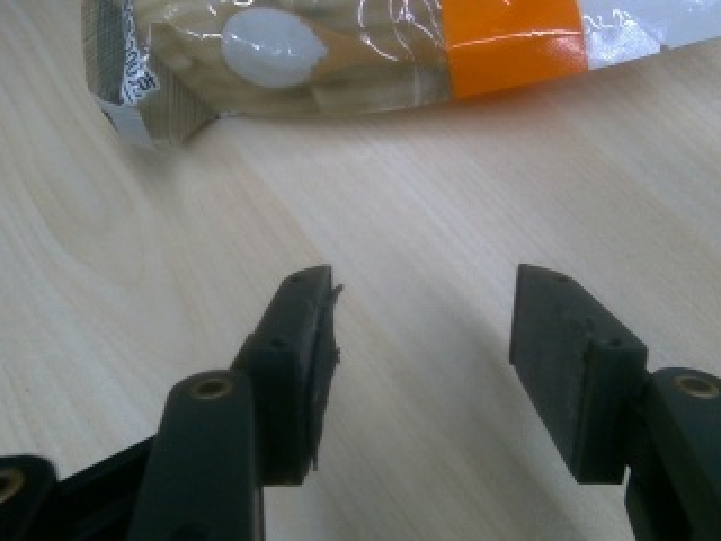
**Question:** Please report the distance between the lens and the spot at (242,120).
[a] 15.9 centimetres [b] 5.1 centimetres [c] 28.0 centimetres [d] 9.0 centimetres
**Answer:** [a] 15.9 centimetres

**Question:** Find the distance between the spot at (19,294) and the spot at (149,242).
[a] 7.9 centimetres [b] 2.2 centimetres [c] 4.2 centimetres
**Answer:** [c] 4.2 centimetres

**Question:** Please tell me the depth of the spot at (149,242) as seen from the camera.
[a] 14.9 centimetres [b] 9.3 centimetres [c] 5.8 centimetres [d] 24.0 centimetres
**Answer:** [a] 14.9 centimetres

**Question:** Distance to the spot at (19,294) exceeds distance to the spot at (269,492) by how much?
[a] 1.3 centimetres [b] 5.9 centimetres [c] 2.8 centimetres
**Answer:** [c] 2.8 centimetres

